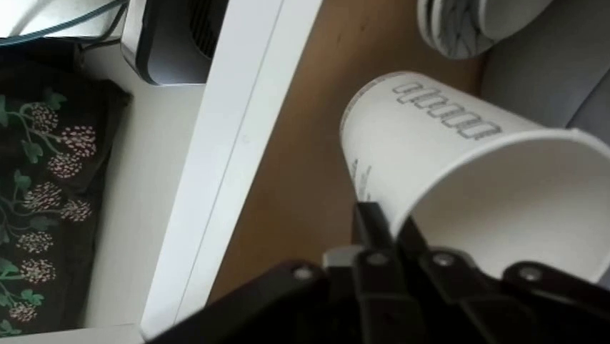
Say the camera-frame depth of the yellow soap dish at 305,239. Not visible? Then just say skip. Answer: skip
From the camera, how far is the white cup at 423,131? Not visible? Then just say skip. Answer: Roughly 17.1 cm from the viewpoint.
